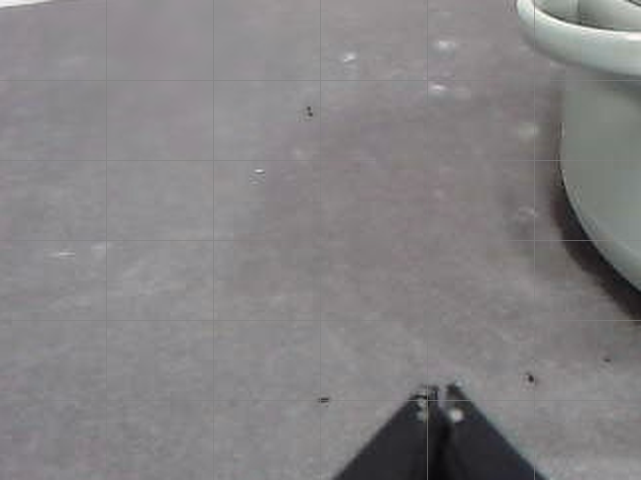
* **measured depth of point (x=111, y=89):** 59.5 cm
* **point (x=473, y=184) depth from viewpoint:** 42.7 cm
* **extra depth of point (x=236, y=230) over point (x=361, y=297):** 5.9 cm
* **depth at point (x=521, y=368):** 31.1 cm
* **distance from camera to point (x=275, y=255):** 39.7 cm
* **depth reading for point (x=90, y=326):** 36.9 cm
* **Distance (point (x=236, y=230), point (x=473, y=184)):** 11.4 cm
